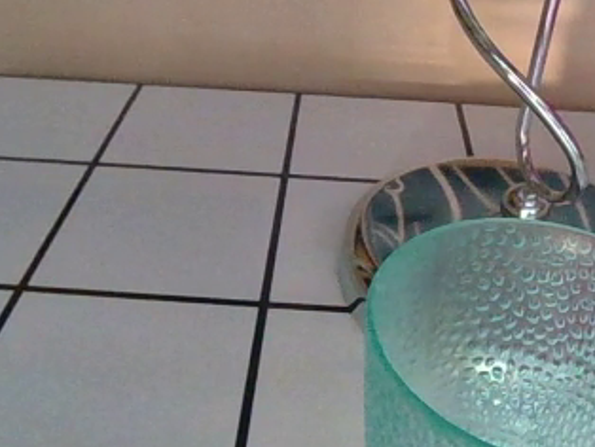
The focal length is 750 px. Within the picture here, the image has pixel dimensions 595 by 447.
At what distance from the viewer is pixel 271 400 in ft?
0.873

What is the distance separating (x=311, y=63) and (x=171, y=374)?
11.10 inches

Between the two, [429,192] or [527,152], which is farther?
[429,192]

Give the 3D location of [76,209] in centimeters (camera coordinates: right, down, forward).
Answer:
(-10.5, -0.7, 36.1)

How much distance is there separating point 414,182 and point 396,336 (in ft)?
0.595

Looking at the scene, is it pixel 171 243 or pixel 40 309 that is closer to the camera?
pixel 40 309

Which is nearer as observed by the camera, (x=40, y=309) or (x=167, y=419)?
(x=167, y=419)

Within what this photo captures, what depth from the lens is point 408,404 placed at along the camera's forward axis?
138mm

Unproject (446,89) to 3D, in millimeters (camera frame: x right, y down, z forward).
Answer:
(102, -91, 506)

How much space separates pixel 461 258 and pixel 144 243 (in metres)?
0.190

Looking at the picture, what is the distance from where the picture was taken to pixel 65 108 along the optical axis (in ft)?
1.466

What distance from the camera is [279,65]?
1.643ft

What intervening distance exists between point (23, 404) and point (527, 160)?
0.688 ft

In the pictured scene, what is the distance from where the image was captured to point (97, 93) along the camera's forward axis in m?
0.465

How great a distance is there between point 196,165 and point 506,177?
0.159 metres

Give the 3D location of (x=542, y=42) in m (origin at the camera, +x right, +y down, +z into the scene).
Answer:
(0.094, -0.069, 0.279)

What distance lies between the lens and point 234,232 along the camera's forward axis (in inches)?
13.73

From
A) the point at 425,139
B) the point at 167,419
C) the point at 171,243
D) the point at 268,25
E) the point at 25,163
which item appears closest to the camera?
the point at 167,419

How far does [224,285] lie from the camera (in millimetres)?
318

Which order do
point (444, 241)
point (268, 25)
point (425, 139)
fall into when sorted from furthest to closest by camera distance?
1. point (268, 25)
2. point (425, 139)
3. point (444, 241)

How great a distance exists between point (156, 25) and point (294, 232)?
213 millimetres

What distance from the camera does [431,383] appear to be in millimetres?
193

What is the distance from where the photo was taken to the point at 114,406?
0.264 metres
